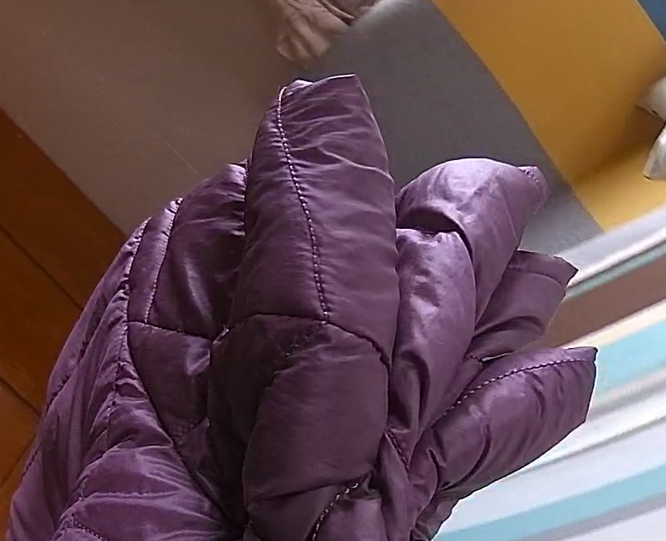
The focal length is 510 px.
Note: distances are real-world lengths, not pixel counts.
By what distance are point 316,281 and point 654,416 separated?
0.23 m

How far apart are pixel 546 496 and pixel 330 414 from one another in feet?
0.68

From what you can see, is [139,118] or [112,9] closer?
[112,9]

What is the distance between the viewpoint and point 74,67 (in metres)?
1.48

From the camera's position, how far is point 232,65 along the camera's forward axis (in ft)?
4.64

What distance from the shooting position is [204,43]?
1392 millimetres

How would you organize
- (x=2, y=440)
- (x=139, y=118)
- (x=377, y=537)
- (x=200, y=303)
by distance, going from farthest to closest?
(x=139, y=118)
(x=2, y=440)
(x=200, y=303)
(x=377, y=537)

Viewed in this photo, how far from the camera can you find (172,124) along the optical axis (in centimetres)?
155.1

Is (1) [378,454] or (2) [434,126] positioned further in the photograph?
(2) [434,126]

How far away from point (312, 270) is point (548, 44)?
1076 millimetres

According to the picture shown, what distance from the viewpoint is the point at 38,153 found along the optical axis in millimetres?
1626

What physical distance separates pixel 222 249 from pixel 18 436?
1317mm

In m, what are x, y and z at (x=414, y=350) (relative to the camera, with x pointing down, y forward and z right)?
(0.016, 0.100, 0.016)

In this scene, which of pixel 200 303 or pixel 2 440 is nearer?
pixel 200 303

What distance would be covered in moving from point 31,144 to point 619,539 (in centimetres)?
199.8

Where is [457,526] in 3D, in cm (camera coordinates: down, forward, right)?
(14.4, 25.6, 7.3)

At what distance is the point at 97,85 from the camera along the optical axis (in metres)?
1.51

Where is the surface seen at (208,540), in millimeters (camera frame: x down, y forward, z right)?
(54, 90, -26)

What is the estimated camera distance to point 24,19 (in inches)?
54.04

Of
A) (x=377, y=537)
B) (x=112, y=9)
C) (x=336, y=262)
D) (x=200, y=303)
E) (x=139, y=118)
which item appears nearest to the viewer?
(x=377, y=537)

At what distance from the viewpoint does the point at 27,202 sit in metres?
1.49

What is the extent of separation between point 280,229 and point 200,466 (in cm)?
5.4

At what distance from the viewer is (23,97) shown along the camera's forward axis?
5.060 ft
